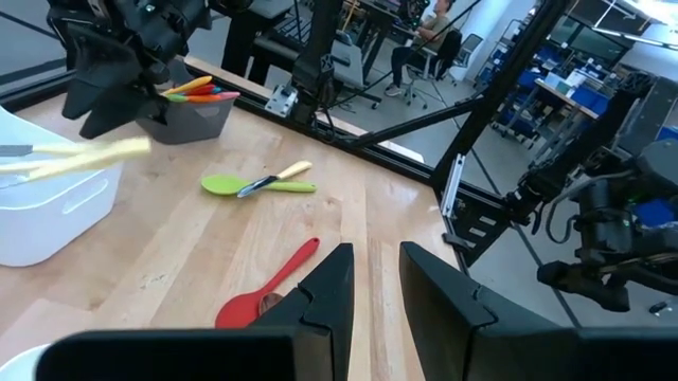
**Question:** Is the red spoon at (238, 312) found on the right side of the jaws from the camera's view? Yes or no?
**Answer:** No

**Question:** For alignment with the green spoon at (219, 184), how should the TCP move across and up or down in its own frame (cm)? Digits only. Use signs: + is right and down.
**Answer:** (-19.2, +10.5)

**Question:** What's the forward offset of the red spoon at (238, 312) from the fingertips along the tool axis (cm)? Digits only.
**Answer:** 20.7

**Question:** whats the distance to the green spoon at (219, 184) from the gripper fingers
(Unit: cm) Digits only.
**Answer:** 44.4

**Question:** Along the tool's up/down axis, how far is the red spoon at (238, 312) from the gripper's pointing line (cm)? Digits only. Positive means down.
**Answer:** +19.2

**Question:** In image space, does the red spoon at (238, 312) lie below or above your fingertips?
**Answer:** Below

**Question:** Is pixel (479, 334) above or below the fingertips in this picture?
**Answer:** Below

